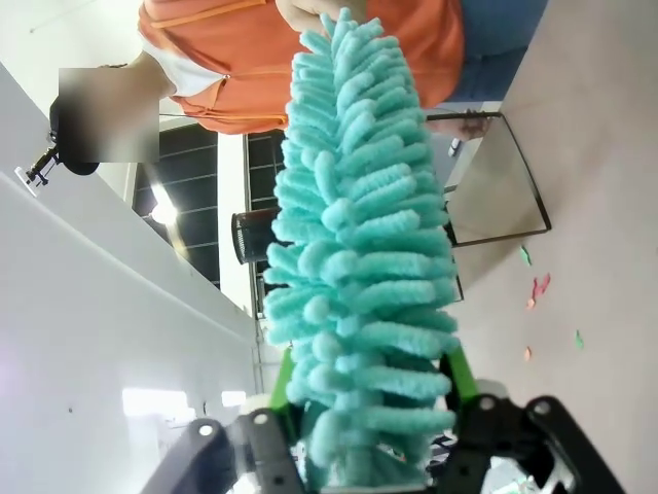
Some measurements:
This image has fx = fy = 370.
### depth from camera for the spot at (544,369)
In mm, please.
about 476 mm

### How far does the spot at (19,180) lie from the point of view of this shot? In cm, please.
about 150.1 cm

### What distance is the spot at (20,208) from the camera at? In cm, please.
about 150.3 cm

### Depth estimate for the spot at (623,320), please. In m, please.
about 0.301 m

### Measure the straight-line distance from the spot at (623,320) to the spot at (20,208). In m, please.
about 2.281 m

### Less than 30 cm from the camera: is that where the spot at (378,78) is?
yes

